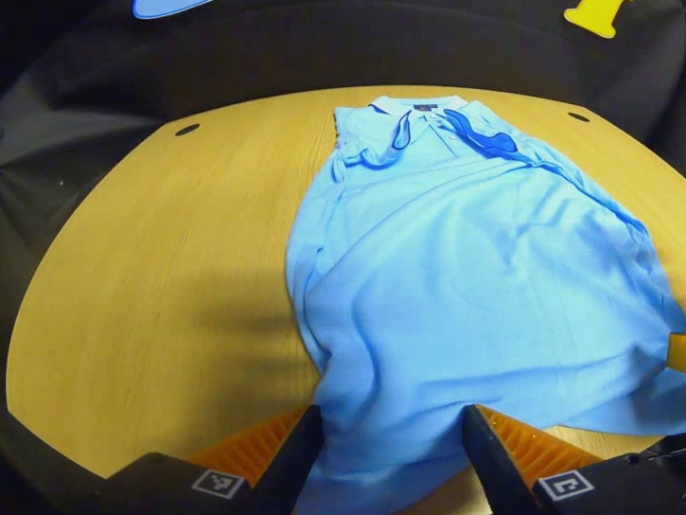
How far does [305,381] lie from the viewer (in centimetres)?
15.5

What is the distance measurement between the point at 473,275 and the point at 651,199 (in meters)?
0.34

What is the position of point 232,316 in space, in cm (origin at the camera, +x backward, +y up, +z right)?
(-19.3, -4.3, -7.6)

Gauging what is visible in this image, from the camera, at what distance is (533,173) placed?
0.27 meters

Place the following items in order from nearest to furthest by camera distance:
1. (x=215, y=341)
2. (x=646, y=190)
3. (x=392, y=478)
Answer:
1. (x=392, y=478)
2. (x=215, y=341)
3. (x=646, y=190)

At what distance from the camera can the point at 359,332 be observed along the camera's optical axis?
168 millimetres

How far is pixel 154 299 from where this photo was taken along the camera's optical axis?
0.21 metres

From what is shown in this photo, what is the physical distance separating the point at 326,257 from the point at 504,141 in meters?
0.26

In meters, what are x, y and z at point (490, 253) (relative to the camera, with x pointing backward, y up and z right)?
(-0.200, 0.005, 0.104)

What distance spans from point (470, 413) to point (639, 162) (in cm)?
57.1

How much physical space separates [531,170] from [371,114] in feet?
0.85

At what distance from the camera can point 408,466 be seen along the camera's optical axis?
0.368 feet

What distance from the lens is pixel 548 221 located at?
216mm

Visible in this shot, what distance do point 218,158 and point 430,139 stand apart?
278 millimetres

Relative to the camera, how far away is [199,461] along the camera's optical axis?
0.08 m

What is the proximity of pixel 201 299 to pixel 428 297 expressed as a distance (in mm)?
159

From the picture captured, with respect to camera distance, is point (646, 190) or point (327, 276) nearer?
point (327, 276)

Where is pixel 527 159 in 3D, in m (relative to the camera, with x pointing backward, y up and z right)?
(-0.278, 0.129, 0.196)

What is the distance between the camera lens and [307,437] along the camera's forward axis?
11.1 centimetres

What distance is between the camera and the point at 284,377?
159 millimetres

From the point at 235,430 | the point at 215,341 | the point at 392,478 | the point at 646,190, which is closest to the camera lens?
the point at 392,478

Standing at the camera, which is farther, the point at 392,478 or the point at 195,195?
the point at 195,195

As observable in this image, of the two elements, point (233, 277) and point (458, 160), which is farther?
point (458, 160)
